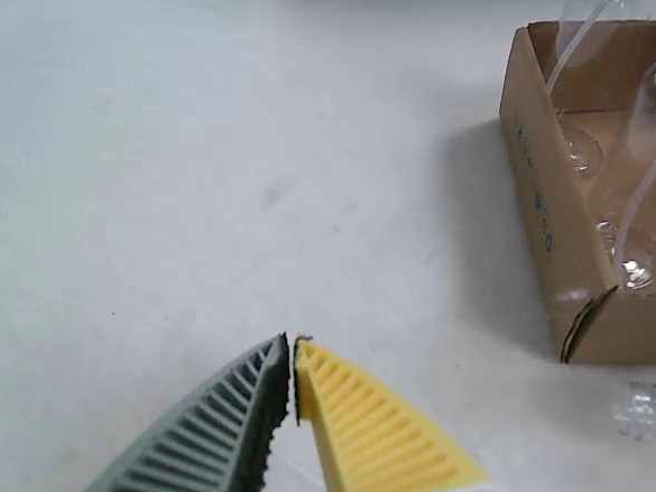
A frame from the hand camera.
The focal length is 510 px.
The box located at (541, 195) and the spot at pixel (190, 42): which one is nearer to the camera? The box located at (541, 195).
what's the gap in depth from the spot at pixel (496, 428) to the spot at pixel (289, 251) 2.7 inches.
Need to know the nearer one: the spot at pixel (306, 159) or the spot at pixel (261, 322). The spot at pixel (261, 322).
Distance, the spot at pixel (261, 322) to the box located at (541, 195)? 6.4 inches.
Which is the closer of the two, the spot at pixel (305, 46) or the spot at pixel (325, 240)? The spot at pixel (325, 240).
